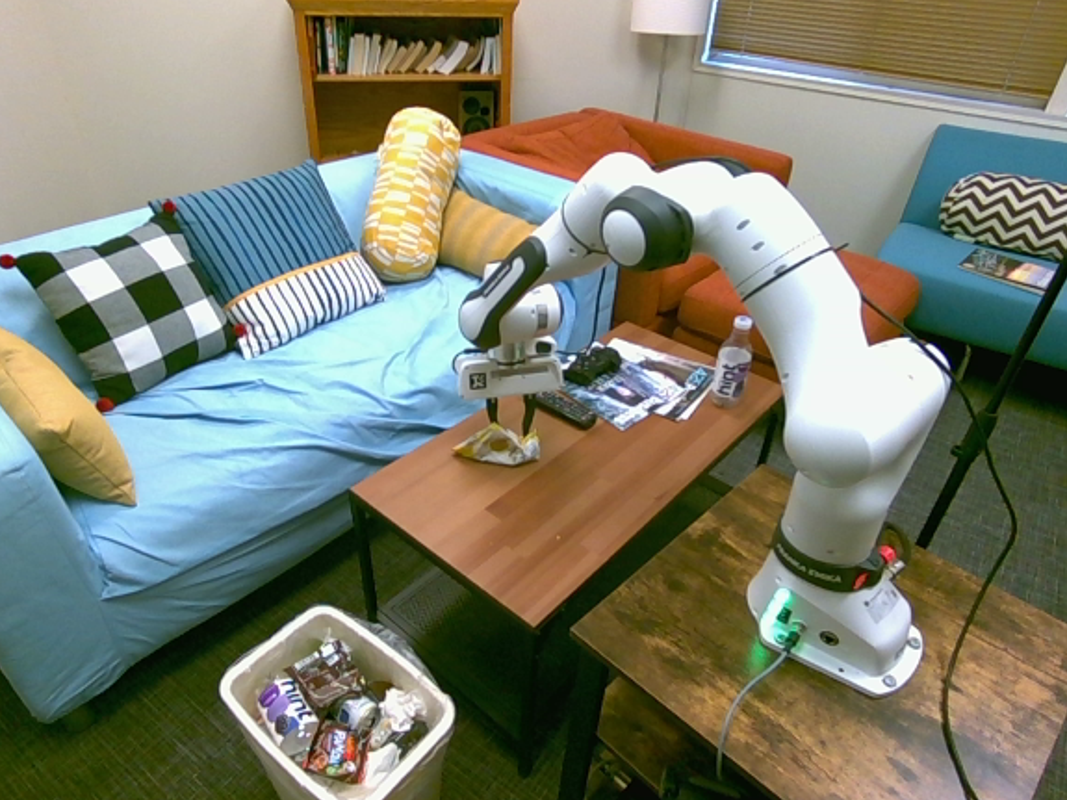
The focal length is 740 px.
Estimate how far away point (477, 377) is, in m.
1.360
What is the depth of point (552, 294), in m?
1.232
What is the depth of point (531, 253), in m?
1.062
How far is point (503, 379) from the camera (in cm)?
136.7
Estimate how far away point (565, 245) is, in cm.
104.1
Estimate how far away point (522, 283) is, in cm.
108.9
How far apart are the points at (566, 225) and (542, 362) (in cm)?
38.0
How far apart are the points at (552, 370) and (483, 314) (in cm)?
25.4
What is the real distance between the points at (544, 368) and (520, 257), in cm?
33.4
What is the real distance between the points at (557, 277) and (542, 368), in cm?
32.0
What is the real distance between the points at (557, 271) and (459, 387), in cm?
36.8
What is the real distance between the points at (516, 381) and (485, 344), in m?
0.193
